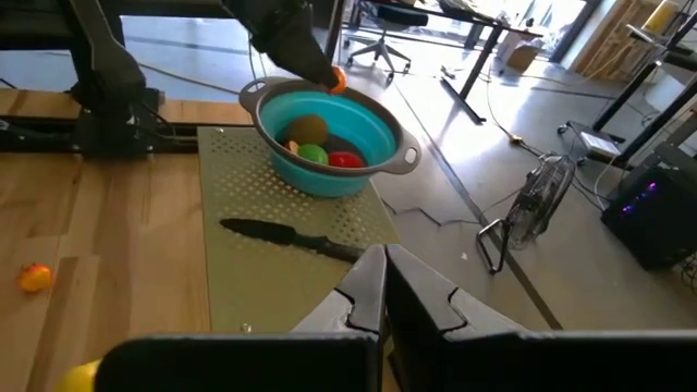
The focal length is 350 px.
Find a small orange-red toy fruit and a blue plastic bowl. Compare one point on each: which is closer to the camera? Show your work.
Small orange-red toy fruit: pixel (35, 279), depth: about 42.3 cm
Blue plastic bowl: pixel (362, 123), depth: about 52.5 cm
Comparison: 42.3 < 52.5
Answer: small orange-red toy fruit
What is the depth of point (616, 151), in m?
2.947
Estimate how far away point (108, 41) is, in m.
0.524
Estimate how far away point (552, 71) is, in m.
4.812
